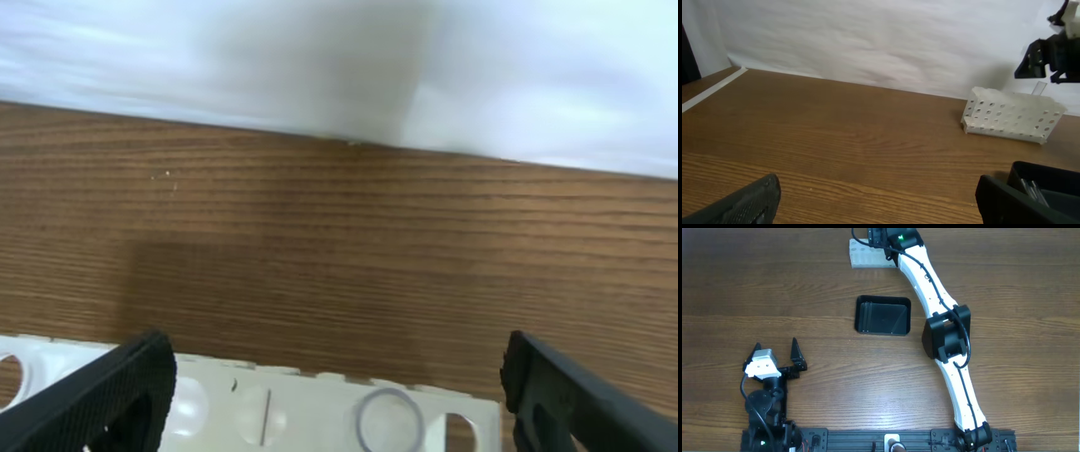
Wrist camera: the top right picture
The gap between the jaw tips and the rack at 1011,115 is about 44.2 centimeters.
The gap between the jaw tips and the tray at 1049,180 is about 36.9 centimeters.
